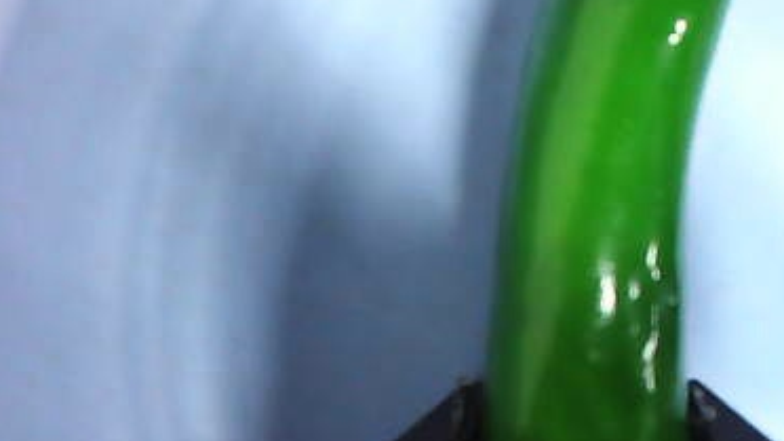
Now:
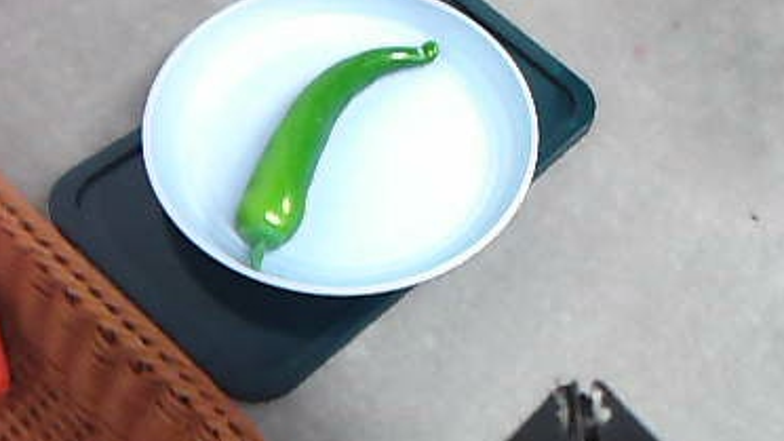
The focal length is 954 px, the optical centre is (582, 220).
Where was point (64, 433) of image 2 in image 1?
out of view
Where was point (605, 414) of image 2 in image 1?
on the gripper
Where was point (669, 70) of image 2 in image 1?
out of view
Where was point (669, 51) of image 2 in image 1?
out of view
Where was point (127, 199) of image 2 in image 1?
out of view
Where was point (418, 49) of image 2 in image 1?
out of view
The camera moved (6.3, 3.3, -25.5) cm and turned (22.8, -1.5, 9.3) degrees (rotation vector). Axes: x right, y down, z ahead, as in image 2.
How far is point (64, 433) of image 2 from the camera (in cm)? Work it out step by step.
In image 1: out of view, so can't triangulate
Depth by eye: about 41.8 cm
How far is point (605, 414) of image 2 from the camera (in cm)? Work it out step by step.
In image 1: it moves with the camera, so can't triangulate
Depth by eye: about 11.9 cm
